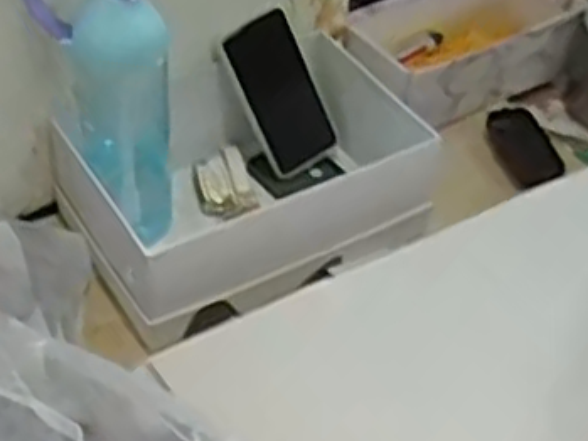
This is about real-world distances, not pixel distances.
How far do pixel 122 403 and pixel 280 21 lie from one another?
1.417 feet

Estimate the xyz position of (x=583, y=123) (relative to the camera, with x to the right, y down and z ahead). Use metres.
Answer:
(0.321, -0.108, 1.126)

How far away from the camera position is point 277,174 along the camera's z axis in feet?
3.282

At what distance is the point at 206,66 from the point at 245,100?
0.161ft

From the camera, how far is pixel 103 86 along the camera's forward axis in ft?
2.759

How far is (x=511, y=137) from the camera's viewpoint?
1075 mm

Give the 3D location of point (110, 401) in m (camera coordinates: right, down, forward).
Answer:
(-0.123, 0.122, 0.669)

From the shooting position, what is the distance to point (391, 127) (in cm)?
94.7

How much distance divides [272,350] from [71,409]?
261 mm

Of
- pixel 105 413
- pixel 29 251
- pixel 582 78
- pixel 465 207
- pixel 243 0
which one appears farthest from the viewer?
pixel 582 78

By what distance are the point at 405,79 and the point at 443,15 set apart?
177 mm

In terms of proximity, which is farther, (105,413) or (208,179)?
(208,179)

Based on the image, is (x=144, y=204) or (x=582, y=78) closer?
(x=144, y=204)

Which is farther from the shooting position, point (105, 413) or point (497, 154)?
point (497, 154)

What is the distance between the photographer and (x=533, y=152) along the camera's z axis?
1.063 meters

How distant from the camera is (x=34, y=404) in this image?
0.643 m

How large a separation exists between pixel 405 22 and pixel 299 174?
0.805 ft

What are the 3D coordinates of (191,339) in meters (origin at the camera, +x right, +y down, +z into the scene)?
(-0.091, 0.105, 0.886)

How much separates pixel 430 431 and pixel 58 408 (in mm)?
350

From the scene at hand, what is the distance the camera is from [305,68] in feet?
3.243

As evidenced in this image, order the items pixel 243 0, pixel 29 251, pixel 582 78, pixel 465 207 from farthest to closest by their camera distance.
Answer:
pixel 582 78 → pixel 465 207 → pixel 243 0 → pixel 29 251

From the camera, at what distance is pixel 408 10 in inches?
43.96

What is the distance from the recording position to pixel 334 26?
1019 millimetres
